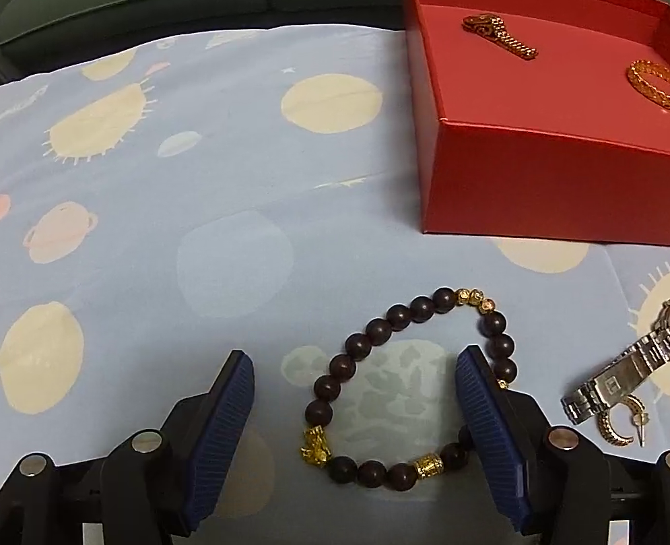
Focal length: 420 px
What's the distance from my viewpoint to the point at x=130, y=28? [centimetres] around 67.4 cm
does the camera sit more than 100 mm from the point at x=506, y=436 no
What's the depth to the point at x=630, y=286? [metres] around 0.130 m
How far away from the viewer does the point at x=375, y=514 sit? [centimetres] around 9.9 cm
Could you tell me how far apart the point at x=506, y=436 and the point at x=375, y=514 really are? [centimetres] around 4.5 cm
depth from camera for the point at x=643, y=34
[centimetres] around 24.4 cm
